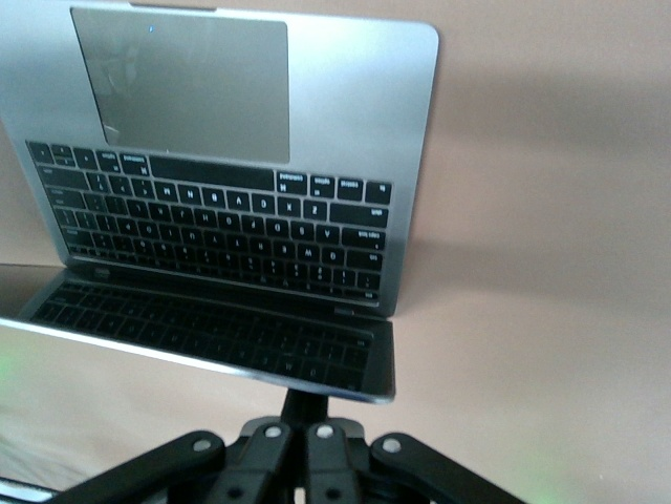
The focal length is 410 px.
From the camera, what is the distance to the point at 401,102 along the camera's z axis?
23.7cm

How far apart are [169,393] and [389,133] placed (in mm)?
377

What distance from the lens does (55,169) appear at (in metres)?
0.307

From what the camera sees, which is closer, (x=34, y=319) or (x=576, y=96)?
(x=576, y=96)

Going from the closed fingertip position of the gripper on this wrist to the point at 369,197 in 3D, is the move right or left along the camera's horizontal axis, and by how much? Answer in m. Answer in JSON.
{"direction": "right", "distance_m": 0.032}

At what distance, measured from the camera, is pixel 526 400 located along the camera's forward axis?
361 mm

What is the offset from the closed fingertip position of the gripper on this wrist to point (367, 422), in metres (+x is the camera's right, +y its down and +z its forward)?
(0.041, 0.114, 0.254)

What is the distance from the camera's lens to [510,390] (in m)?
0.358

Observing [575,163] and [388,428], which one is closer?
[575,163]

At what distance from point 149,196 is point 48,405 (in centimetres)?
39.6

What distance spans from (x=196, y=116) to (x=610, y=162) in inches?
10.19

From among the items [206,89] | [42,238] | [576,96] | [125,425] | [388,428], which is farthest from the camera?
[125,425]

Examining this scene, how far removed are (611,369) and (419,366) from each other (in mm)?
153

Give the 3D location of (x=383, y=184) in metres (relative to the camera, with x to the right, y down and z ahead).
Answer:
(0.029, -0.045, 0.266)

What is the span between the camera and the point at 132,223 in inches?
12.60

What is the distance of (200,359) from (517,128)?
0.822ft

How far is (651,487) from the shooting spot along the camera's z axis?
1.300 ft

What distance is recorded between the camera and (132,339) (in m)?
0.286

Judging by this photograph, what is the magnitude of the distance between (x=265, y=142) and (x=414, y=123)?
0.313 ft

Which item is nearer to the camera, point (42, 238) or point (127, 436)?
point (42, 238)

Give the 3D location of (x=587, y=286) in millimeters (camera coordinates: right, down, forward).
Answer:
(179, 23, 289)

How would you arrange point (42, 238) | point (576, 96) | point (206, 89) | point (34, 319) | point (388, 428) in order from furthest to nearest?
point (388, 428), point (42, 238), point (34, 319), point (206, 89), point (576, 96)

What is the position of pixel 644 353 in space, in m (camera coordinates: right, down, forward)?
(0.238, 0.077, 0.312)

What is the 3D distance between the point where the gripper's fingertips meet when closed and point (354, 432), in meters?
0.021

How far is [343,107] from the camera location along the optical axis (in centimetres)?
24.4

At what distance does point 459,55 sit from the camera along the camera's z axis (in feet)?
0.739

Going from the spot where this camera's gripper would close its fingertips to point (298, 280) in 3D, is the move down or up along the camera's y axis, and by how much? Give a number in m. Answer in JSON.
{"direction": "up", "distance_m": 0.038}
